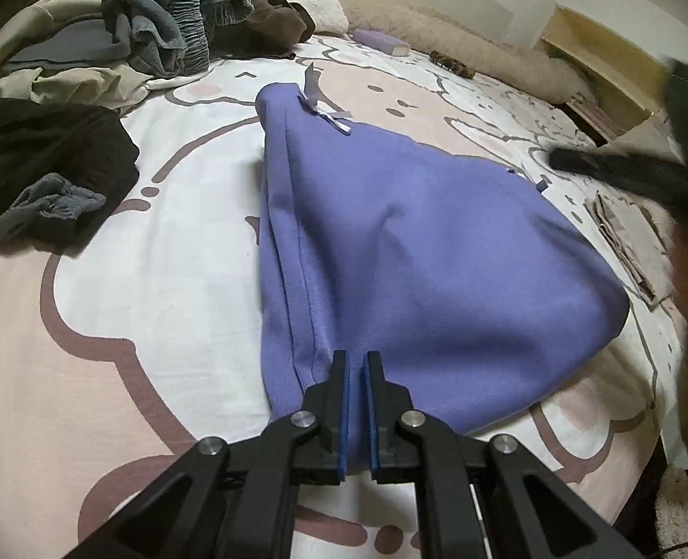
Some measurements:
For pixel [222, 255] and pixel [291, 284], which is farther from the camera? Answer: pixel [222, 255]
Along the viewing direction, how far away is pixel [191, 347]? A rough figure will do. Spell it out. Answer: four inches
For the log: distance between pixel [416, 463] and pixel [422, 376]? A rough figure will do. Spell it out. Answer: two inches
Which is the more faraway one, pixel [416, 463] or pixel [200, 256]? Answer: pixel [200, 256]
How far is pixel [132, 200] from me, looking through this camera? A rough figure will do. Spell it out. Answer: six inches
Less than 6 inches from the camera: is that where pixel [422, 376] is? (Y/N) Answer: Y
